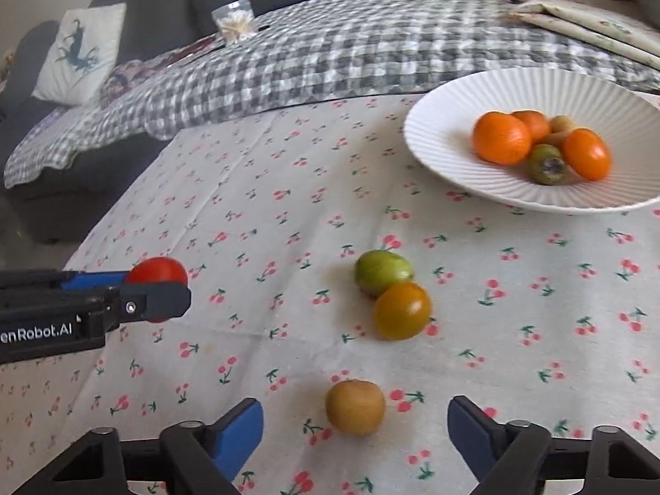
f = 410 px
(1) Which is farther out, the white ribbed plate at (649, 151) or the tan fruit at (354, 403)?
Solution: the white ribbed plate
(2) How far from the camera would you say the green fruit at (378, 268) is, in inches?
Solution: 9.0 inches
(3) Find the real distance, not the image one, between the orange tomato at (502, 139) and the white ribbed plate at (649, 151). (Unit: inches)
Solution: 4.7 inches
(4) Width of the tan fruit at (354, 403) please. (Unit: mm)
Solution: 28 millimeters
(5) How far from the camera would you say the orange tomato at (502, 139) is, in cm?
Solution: 25.0 centimeters
